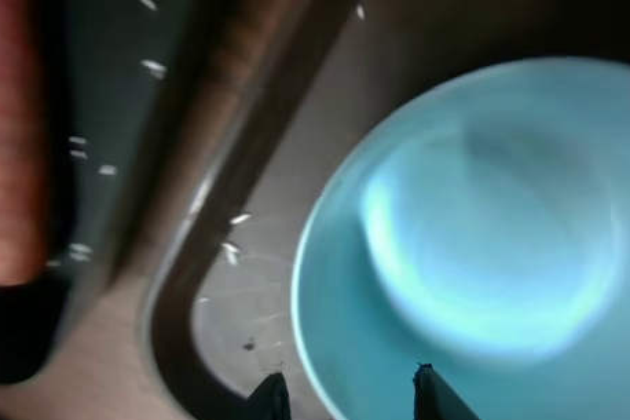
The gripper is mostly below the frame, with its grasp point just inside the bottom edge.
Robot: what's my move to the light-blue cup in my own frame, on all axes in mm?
69 mm right / 4 mm up / 70 mm forward
